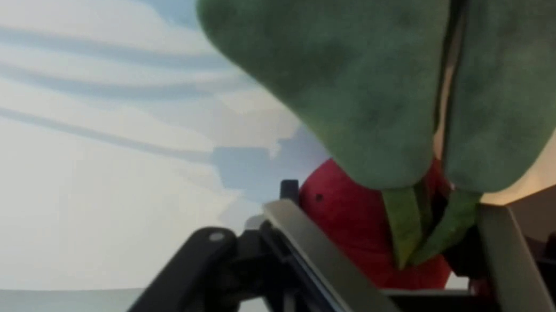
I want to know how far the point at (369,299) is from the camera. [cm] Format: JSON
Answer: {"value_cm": 8.0}
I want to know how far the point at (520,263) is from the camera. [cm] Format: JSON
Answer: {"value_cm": 9.5}
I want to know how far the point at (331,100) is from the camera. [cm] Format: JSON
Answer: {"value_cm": 12.5}
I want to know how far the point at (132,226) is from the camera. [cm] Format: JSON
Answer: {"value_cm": 25.1}
